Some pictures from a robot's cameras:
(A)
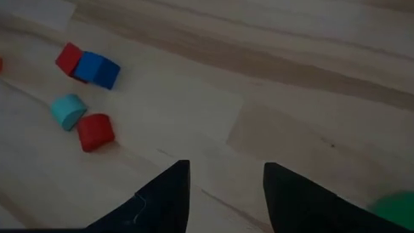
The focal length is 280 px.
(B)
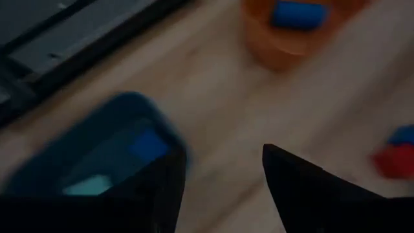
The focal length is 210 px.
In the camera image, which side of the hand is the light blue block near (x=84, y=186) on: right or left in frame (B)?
Left

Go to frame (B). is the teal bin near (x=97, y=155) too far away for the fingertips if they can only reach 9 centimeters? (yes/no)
Yes

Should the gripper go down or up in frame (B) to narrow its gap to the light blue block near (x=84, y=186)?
Down

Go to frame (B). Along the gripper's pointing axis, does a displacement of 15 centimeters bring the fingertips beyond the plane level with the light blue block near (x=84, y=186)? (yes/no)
Yes

